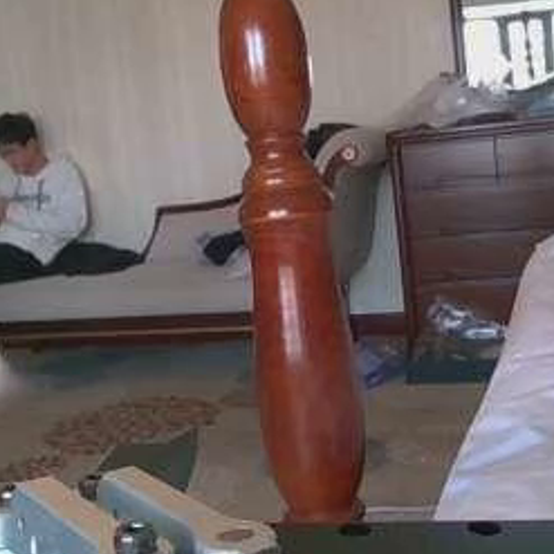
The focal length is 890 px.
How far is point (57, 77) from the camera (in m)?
4.208
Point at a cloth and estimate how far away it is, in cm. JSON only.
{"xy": [48, 214], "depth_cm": 404.0}
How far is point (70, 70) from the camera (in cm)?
418.7
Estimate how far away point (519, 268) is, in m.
3.305
